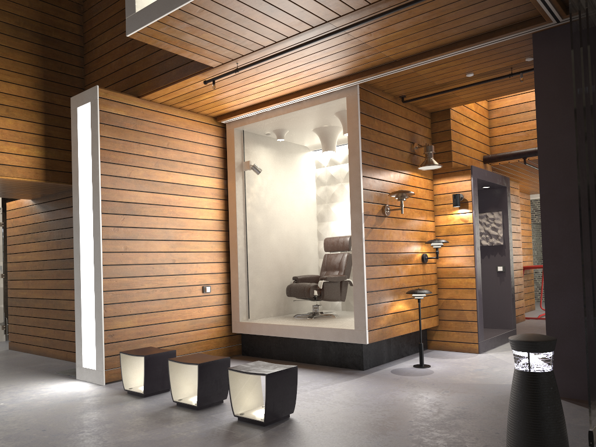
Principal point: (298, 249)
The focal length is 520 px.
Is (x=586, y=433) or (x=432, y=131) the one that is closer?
(x=586, y=433)

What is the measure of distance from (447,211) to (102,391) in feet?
14.8

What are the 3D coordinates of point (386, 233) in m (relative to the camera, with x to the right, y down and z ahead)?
(0.97, -0.17, 5.68)

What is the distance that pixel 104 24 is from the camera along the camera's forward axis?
6164 mm

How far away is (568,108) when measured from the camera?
4223mm

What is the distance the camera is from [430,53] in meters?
4.67

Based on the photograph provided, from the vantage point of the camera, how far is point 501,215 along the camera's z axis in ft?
24.1

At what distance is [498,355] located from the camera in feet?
20.1

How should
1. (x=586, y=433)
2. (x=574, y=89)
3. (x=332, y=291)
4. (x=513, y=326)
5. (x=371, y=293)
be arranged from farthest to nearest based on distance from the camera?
1. (x=513, y=326)
2. (x=332, y=291)
3. (x=371, y=293)
4. (x=586, y=433)
5. (x=574, y=89)

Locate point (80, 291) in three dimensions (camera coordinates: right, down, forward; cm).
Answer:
(-235, 45, 555)

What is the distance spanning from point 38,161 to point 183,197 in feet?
5.61

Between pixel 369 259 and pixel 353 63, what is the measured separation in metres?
1.96

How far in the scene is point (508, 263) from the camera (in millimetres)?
7310

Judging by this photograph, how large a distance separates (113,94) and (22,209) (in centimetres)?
320

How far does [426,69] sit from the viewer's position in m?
5.14

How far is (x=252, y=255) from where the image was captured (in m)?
6.71

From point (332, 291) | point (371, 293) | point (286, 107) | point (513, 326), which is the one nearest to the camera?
point (371, 293)

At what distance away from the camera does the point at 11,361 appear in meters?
6.83

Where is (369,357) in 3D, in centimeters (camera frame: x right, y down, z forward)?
(78, 118, 563)

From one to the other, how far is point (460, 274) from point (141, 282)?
12.5 ft

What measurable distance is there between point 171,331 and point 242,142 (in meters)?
2.54

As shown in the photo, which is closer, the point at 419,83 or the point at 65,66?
the point at 419,83

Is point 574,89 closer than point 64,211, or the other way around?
point 574,89
